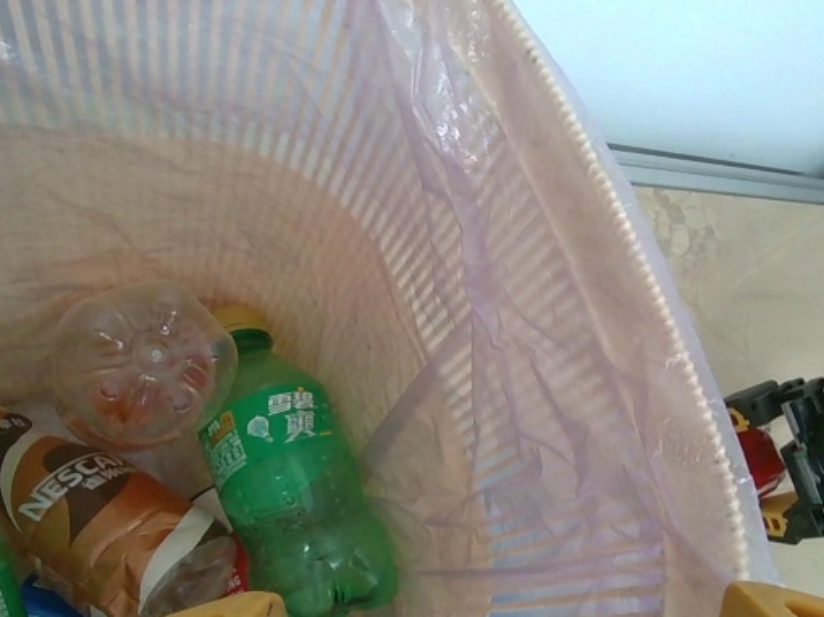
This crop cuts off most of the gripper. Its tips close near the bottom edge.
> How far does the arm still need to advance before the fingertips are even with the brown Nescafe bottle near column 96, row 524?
Still 13.2 centimeters.
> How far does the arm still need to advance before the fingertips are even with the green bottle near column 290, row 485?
Still 14.6 centimeters.
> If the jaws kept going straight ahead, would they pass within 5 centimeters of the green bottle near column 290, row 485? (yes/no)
no
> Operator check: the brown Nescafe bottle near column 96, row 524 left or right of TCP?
Looks like left.
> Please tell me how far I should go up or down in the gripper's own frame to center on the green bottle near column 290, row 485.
For the arm to point straight at the green bottle near column 290, row 485, its up/down shift in the tool frame is 8.1 centimeters down.
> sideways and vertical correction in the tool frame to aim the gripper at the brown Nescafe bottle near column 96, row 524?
It's 16.3 centimeters to the left and 9.1 centimeters down in the gripper's frame.
